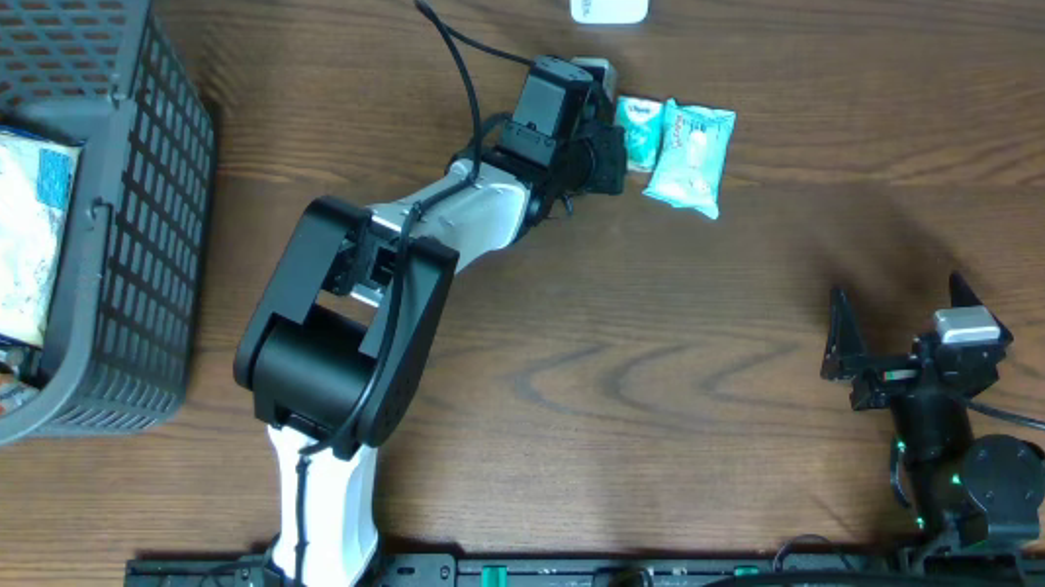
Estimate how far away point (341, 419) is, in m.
0.50
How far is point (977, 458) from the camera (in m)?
0.60
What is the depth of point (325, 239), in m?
0.51
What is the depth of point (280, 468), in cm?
57.5
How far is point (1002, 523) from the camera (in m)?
0.58
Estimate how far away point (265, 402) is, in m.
0.52
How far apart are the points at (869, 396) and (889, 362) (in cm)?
3.2
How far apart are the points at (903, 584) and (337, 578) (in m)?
0.42
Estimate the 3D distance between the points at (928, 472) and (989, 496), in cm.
8.5
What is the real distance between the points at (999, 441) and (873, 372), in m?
0.11
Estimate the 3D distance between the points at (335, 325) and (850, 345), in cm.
40.3
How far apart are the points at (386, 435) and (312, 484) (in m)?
0.07
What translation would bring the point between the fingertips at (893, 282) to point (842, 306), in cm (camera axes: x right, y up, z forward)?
-5.1, -1.8, -2.5
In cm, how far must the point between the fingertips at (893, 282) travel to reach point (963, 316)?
6.5
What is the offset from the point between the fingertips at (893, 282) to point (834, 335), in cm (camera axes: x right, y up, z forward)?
-5.2, -4.4, -0.7
